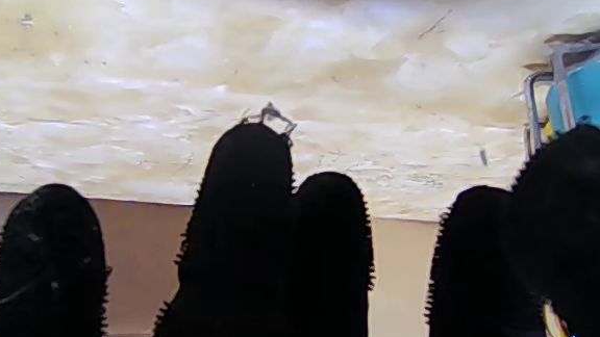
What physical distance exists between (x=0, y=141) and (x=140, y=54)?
123 mm

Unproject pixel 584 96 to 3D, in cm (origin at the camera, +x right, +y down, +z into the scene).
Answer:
(8.5, -2.1, 17.1)

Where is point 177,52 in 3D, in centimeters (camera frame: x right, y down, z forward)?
(-4.0, -3.8, 19.2)

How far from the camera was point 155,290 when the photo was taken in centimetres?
36.1

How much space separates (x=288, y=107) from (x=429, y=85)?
0.06 metres

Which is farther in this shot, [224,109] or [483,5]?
[224,109]

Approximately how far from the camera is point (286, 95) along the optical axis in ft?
0.74

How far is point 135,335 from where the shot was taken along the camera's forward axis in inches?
13.62

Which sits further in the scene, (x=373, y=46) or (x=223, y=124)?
(x=223, y=124)

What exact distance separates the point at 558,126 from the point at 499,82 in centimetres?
3.7

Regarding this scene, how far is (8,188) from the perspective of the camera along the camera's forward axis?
35.3 cm

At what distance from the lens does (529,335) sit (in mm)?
108

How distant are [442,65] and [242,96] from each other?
77mm

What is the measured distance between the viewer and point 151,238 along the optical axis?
376 millimetres

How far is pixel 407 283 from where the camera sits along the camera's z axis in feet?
1.44

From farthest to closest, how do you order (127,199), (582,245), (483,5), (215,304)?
1. (127,199)
2. (483,5)
3. (215,304)
4. (582,245)

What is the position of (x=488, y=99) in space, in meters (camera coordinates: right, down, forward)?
(0.075, -0.027, 0.230)

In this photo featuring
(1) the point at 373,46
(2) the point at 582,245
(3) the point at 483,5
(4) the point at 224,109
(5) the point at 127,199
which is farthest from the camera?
(5) the point at 127,199

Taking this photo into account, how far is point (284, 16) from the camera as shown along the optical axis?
172 millimetres

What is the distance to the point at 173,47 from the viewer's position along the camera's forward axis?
0.19 m

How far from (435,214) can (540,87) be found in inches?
10.33

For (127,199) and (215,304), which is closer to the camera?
(215,304)
